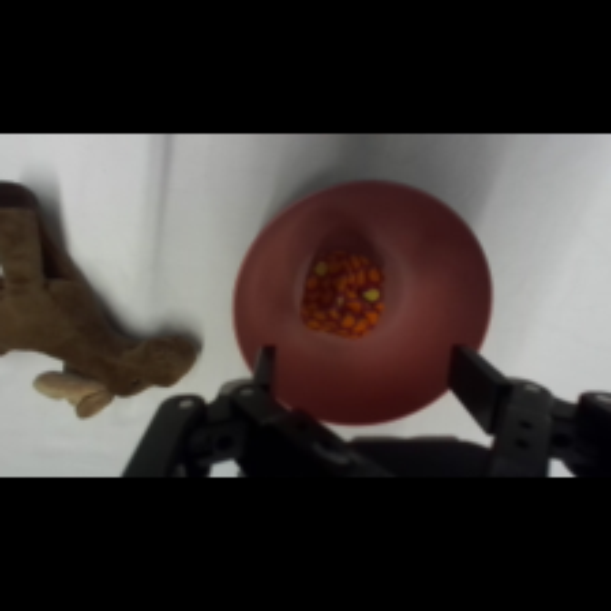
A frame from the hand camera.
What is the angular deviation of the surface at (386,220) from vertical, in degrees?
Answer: Approx. 36 degrees.
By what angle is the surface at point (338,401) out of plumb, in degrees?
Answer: Approx. 28 degrees.
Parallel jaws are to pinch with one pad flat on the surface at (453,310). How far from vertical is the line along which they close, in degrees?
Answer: Approx. 62 degrees.
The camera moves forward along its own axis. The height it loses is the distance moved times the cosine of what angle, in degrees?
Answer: Approx. 16 degrees.
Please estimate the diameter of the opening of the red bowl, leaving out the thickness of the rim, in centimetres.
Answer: Approx. 16.2 cm.
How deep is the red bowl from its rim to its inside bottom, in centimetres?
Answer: Approx. 5.3 cm.
